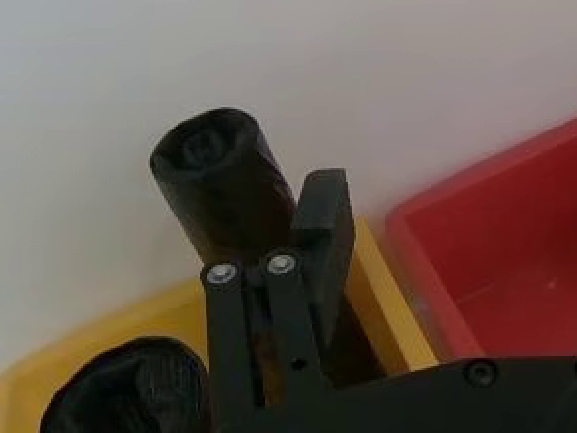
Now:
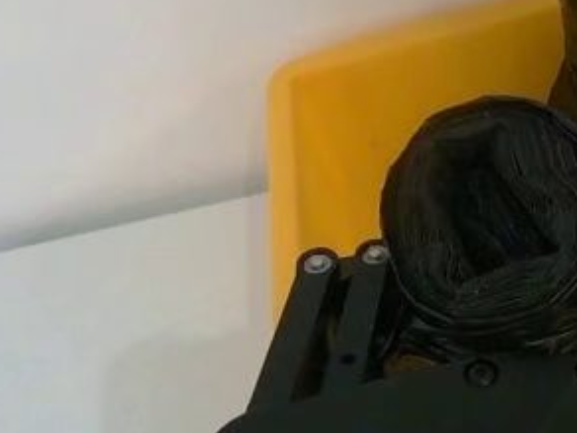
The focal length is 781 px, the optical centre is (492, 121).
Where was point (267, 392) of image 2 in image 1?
on the gripper
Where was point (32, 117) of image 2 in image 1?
out of view
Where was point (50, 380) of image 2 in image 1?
out of view
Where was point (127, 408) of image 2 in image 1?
out of view
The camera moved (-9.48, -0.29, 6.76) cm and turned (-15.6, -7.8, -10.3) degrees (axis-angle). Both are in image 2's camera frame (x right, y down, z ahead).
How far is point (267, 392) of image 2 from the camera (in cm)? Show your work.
In image 1: it moves with the camera, so can't triangulate
Depth ≈ 12.8 cm
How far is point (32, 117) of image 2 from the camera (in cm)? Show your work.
In image 1: out of view, so can't triangulate
Depth ≈ 35.8 cm
